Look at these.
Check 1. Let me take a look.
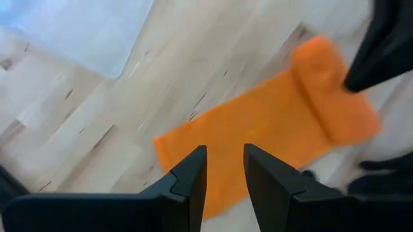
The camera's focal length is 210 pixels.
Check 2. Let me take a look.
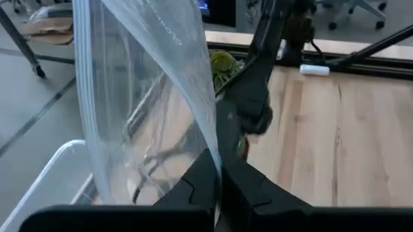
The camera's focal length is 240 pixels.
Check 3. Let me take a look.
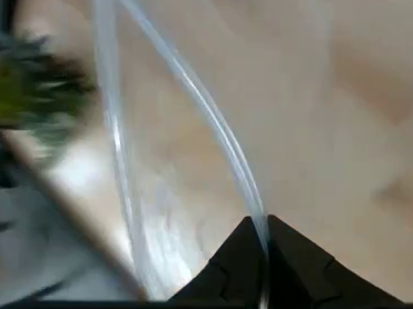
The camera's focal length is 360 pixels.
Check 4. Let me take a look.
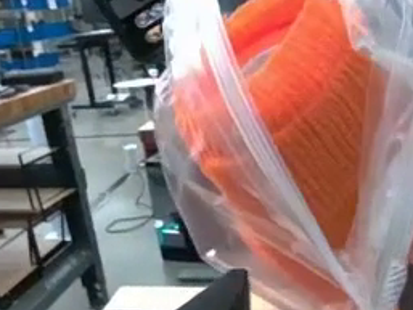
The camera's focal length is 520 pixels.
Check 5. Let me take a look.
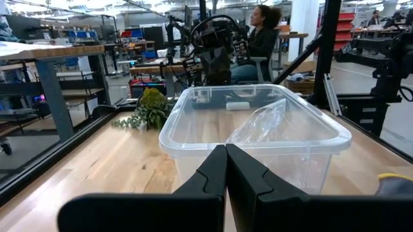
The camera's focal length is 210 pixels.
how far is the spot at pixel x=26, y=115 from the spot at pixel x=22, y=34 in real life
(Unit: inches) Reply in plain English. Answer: Straight-line distance, the spot at pixel x=22, y=34 to the spot at pixel x=26, y=115: 122.2 inches.
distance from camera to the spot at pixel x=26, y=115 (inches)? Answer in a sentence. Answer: The camera is separated from the spot at pixel x=26, y=115 by 71.2 inches.
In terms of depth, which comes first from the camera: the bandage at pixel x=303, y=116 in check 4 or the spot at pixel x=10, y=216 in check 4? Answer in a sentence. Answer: Comparing the bandage at pixel x=303, y=116 in check 4 and the spot at pixel x=10, y=216 in check 4, the smaller distance from the camera belongs to the bandage at pixel x=303, y=116 in check 4.
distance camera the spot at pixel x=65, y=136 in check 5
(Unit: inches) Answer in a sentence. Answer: The camera depth at the spot at pixel x=65, y=136 in check 5 is 54.6 inches.
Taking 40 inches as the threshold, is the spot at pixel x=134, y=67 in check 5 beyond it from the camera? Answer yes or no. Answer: yes
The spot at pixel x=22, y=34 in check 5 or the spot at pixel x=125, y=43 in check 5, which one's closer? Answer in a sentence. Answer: Of the spot at pixel x=22, y=34 in check 5 and the spot at pixel x=125, y=43 in check 5, the one nearer the lens is the spot at pixel x=22, y=34 in check 5.
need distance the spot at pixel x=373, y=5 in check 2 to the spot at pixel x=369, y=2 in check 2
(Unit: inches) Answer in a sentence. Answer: The spot at pixel x=373, y=5 in check 2 and the spot at pixel x=369, y=2 in check 2 are 3.1 inches apart.
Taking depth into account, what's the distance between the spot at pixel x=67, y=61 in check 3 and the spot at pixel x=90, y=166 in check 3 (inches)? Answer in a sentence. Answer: The spot at pixel x=67, y=61 in check 3 and the spot at pixel x=90, y=166 in check 3 sit about 5.5 inches from each other.
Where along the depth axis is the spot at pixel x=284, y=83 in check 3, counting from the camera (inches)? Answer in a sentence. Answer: The spot at pixel x=284, y=83 in check 3 sits 12.3 inches from the camera.
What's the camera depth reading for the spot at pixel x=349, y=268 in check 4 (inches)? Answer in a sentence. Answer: Along the camera's viewing axis, the spot at pixel x=349, y=268 in check 4 is 4.2 inches out.
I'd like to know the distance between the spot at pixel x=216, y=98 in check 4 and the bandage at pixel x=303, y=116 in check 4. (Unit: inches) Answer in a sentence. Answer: The segment joining the spot at pixel x=216, y=98 in check 4 and the bandage at pixel x=303, y=116 in check 4 has a length of 0.8 inches.
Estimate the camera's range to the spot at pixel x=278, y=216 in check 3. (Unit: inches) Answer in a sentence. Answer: The distance between the camera and the spot at pixel x=278, y=216 in check 3 comes out to 13.5 inches.
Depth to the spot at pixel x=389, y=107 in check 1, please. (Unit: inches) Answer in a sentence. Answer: The spot at pixel x=389, y=107 in check 1 lies at roughly 9.6 inches from the camera.
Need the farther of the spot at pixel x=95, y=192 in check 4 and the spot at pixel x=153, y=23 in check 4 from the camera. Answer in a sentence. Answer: Between the spot at pixel x=95, y=192 in check 4 and the spot at pixel x=153, y=23 in check 4, the greater distance from the camera belongs to the spot at pixel x=95, y=192 in check 4.
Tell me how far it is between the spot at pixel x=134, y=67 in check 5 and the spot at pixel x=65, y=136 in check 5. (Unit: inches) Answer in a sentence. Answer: As the crow flies, the spot at pixel x=134, y=67 in check 5 to the spot at pixel x=65, y=136 in check 5 is 45.1 inches.
